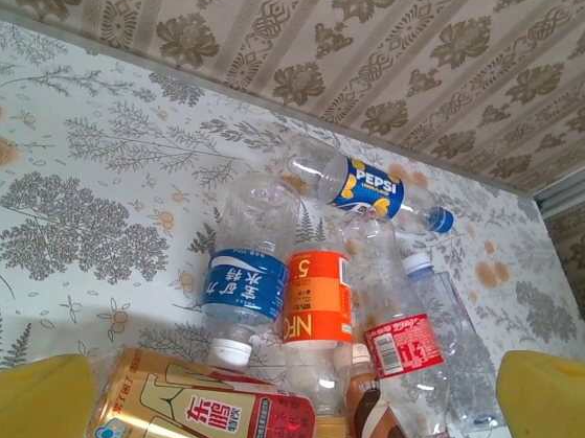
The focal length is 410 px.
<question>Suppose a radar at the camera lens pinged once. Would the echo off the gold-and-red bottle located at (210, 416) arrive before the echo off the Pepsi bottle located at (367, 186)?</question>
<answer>Yes.</answer>
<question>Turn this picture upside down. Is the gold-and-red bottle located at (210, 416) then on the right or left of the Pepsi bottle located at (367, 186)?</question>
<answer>Right.</answer>
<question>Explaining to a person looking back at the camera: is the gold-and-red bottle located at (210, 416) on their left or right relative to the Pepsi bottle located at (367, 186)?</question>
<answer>Right.</answer>
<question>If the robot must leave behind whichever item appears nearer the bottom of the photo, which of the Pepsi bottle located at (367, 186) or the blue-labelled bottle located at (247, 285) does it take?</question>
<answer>The Pepsi bottle.</answer>
